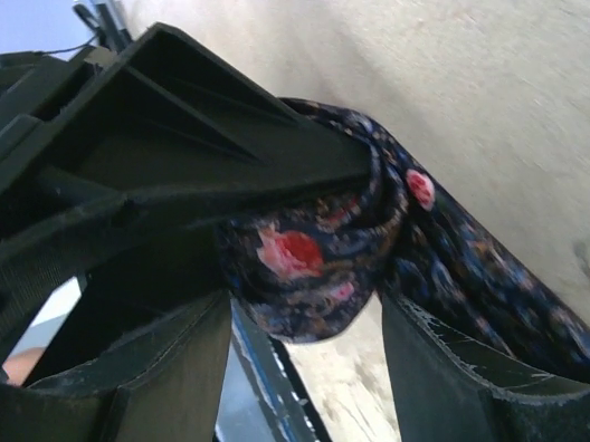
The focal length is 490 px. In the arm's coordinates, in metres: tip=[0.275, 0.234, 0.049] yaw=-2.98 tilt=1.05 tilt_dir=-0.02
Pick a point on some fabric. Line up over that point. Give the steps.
Fabric: pixel (320, 252)
Going straight down, the gripper lands at: (368, 270)
Gap right in the picture ≈ -0.001 m
Gap up in the picture ≈ 0.015 m
Picture right, in the arm's axes = (cos(yaw), sin(yaw)) = (cos(-2.98), sin(-2.98)) = (-0.987, -0.161)
Picture up, in the arm's axes = (-sin(yaw), cos(yaw)) = (0.161, -0.987)
Move = gap right · picture right + gap up · picture up = -0.001 · (-0.987, -0.161) + 0.015 · (0.161, -0.987) = (0.003, -0.015) m
New position = tip + move = (0.275, 0.234) + (0.003, -0.015) = (0.278, 0.219) m
Length of the move = √(0.003² + (-0.015)²) = 0.015 m
Already lined up (within 0.02 m)? 0.015 < 0.02, so yes
